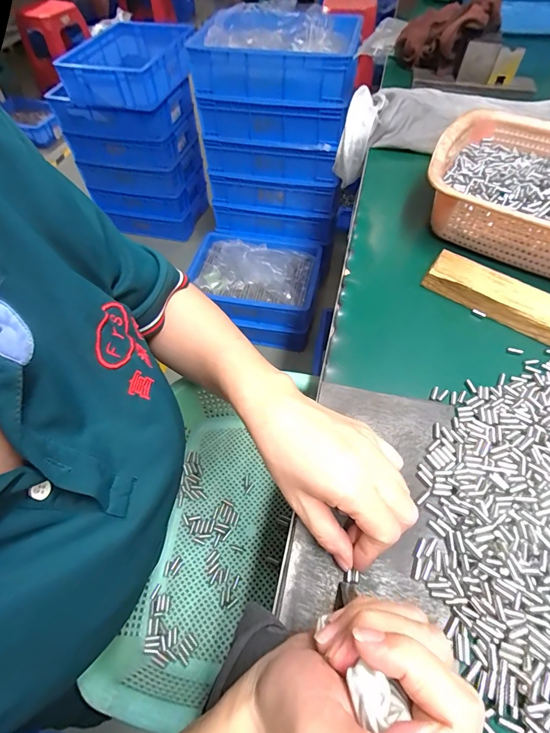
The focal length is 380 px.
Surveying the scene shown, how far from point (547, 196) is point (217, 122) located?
84.6cm

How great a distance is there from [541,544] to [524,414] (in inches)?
3.99

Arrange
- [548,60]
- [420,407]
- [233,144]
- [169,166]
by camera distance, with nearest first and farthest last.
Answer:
1. [420,407]
2. [548,60]
3. [233,144]
4. [169,166]

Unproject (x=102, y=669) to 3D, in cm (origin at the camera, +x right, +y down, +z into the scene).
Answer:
(-13.1, 23.0, 28.8)

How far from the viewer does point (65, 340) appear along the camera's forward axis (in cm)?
21.6

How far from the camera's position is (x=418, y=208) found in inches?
19.74

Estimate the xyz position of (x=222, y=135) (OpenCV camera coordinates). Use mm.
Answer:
(-136, -602, 988)

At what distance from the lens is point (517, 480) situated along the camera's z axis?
27.0 cm

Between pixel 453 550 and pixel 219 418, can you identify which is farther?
pixel 219 418

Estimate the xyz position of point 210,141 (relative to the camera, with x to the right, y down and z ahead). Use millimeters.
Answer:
(-171, -599, 1008)

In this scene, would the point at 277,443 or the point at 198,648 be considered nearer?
the point at 277,443

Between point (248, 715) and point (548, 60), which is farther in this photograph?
point (548, 60)

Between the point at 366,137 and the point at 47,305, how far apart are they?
0.500 m

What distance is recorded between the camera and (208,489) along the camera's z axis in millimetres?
423

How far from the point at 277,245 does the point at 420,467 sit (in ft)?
3.448

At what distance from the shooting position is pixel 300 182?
3.513 feet

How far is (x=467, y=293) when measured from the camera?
0.372m

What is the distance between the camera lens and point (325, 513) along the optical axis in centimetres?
24.2

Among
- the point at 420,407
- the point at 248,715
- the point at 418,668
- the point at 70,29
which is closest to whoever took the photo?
the point at 418,668

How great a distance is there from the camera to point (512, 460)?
0.924 feet

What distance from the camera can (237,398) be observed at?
0.268 meters

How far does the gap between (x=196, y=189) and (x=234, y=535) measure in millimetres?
1360

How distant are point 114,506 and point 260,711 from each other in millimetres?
130
